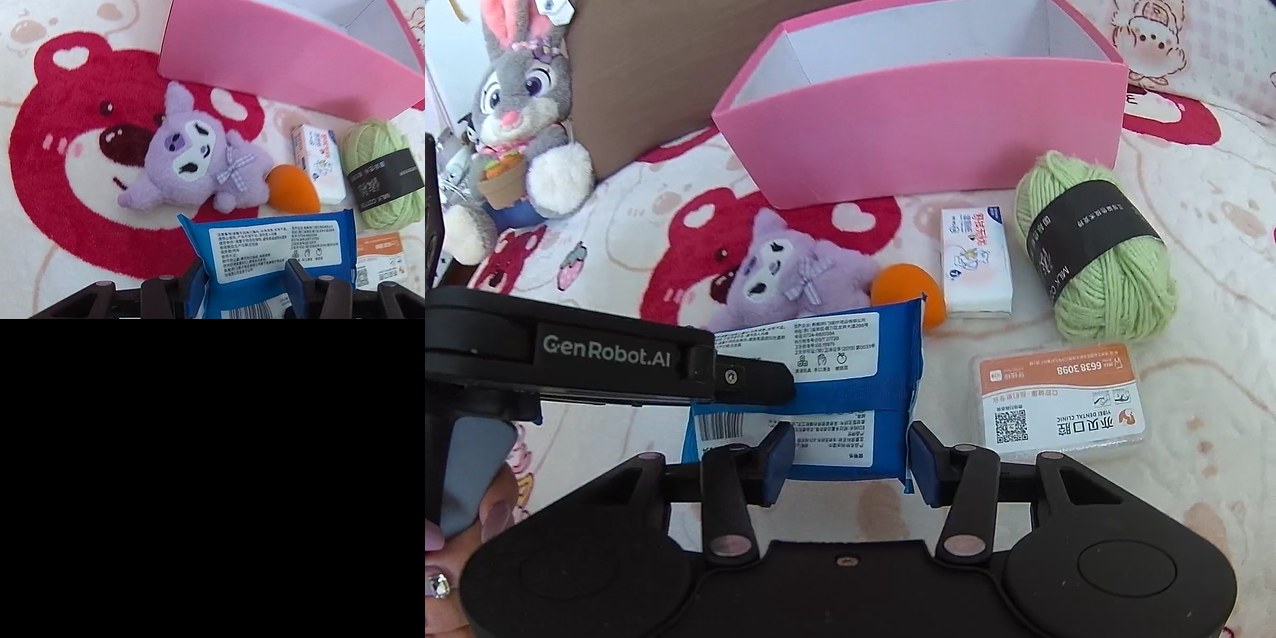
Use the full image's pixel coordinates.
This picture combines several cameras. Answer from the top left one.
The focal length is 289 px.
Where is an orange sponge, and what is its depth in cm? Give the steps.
Location: (294, 187)
Edge pixels: (269, 191), (315, 187)
Apparent size = sqrt((315 - 269)^2 + (191 - 187)^2) = 46 px
Actual size: about 4.0 cm
Distance from the camera = focal length * actual size / apparent size = 289 * 4.0 / 46 = 25.1 cm
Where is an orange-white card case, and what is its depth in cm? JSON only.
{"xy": [381, 261], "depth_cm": 24.7}
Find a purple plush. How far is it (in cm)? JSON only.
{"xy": [195, 157], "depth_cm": 20.5}
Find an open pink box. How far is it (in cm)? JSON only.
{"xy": [272, 56], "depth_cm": 23.1}
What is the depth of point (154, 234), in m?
0.21
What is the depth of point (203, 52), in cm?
22.4
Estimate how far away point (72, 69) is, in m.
0.22
